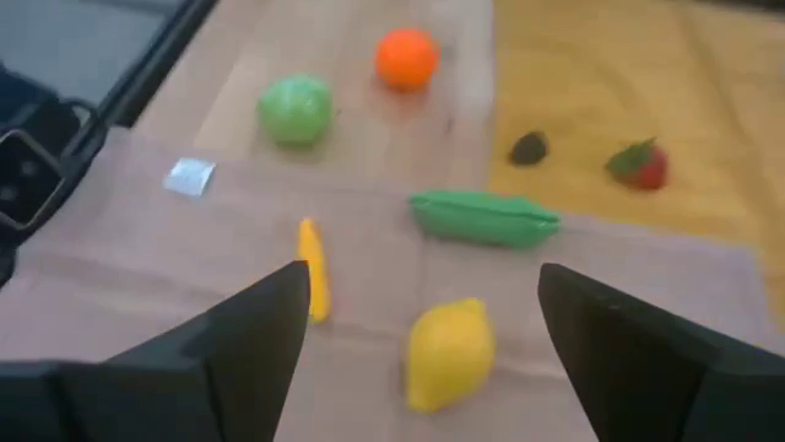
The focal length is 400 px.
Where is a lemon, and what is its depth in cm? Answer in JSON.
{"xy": [450, 352], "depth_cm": 19.0}
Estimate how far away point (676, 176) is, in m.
0.317
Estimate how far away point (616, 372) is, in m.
0.076
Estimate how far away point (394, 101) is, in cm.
32.9
